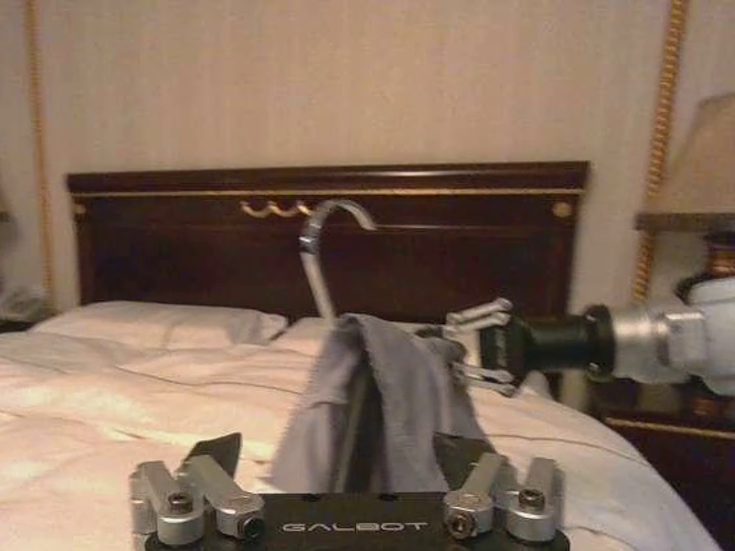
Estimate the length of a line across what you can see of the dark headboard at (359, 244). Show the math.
Actual size ~ 188.8 cm
Edge pixels: (79, 250), (572, 240)
Size in pixels = sqrt((572 - 79)**2 + (250 - 240)**2) = 493 px
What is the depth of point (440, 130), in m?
1.75
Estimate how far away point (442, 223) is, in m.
1.74
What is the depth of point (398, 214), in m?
1.78
